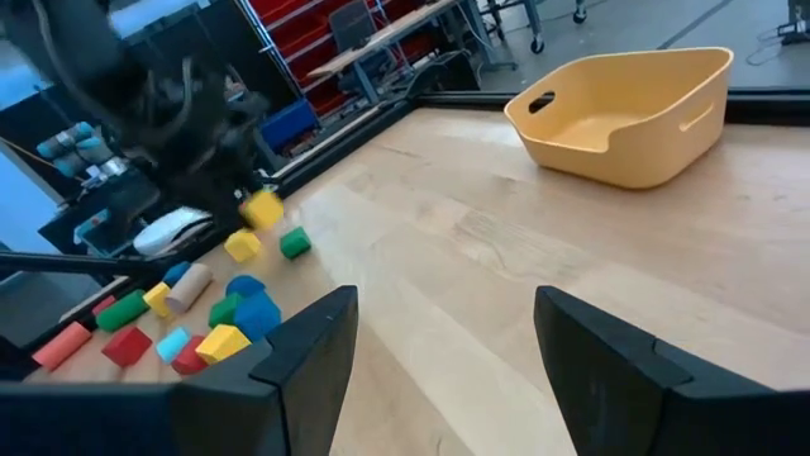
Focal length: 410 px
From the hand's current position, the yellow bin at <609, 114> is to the right.
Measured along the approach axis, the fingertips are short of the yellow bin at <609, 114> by 11.9 in.
